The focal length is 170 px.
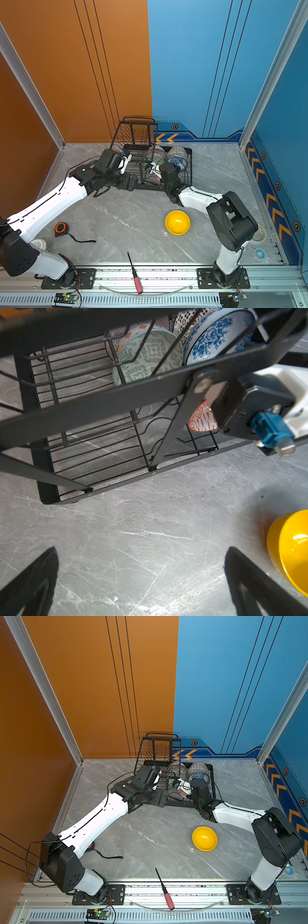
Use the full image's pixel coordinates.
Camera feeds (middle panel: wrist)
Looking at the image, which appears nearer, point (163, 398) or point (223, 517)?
point (163, 398)

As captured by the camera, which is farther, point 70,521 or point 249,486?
point 249,486

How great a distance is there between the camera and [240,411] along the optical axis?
0.101 m

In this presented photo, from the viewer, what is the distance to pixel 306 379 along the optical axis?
11.3 centimetres

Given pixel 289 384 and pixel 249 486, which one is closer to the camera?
pixel 289 384

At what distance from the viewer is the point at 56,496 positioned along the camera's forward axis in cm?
25.7

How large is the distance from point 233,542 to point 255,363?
0.290 metres

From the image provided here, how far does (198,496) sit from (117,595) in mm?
196

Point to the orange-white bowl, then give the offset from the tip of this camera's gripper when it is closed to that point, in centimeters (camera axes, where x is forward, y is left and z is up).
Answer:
(202, 420), offset (15.5, -7.4, 10.5)

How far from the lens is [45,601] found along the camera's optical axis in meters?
0.078

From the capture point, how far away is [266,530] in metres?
0.315

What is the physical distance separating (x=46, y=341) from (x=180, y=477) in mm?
279

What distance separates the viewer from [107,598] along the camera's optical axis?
265mm

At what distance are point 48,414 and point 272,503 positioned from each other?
37.2cm

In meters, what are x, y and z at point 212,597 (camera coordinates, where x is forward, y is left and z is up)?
(0.283, -0.092, -0.200)

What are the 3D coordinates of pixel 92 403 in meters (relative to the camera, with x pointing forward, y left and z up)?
(0.076, 0.028, 0.025)

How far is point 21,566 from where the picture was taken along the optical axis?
259 mm

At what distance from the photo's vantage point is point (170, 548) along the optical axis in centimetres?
29.0
